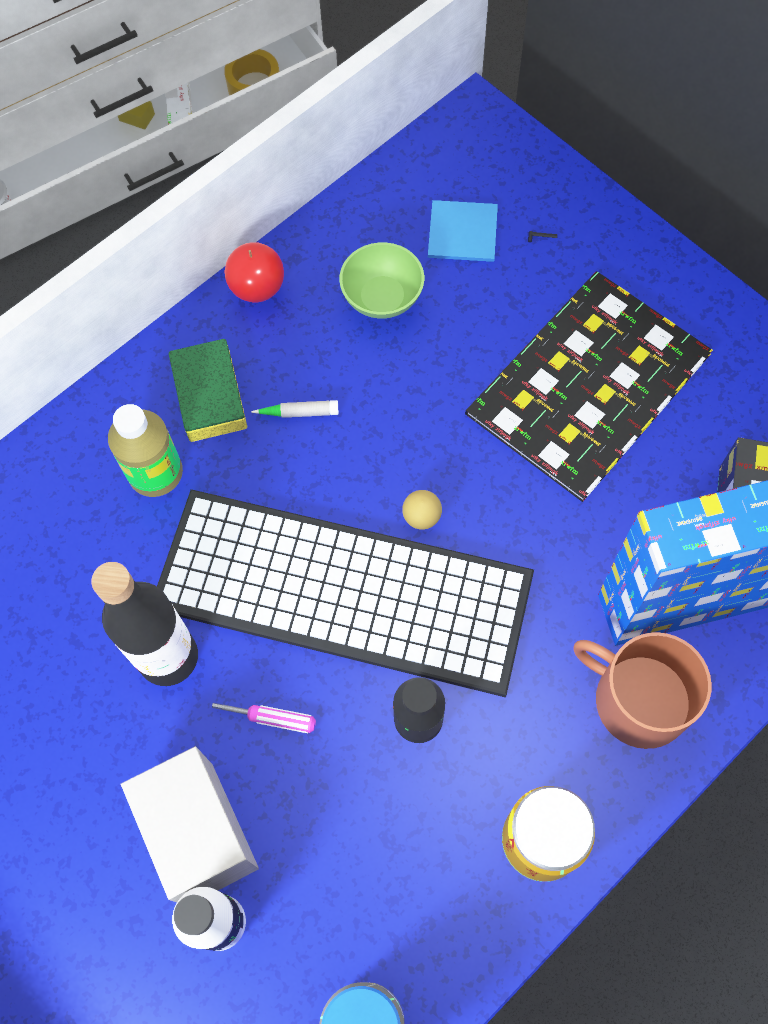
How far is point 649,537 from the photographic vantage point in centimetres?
91.7

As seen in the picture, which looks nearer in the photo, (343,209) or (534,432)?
(534,432)

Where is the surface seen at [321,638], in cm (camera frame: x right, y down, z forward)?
(-6.0, 12.2, 109.9)

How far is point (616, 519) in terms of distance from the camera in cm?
115.7

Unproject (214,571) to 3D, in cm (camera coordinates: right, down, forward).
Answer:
(-16.8, 5.9, 112.6)

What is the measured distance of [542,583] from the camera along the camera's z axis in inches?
44.60

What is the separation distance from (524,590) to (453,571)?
0.072 meters

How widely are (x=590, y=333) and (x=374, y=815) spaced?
21.88 inches

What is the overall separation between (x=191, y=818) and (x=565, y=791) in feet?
1.040

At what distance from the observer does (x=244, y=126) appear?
215.9 cm

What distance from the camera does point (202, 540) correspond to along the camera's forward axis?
1139mm

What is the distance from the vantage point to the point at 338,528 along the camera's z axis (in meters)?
1.144

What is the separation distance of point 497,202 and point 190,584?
1.856 feet

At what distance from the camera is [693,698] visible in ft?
3.484

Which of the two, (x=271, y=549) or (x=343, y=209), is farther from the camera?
(x=343, y=209)

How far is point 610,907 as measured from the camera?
166.2 cm

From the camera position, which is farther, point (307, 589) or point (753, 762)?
point (753, 762)
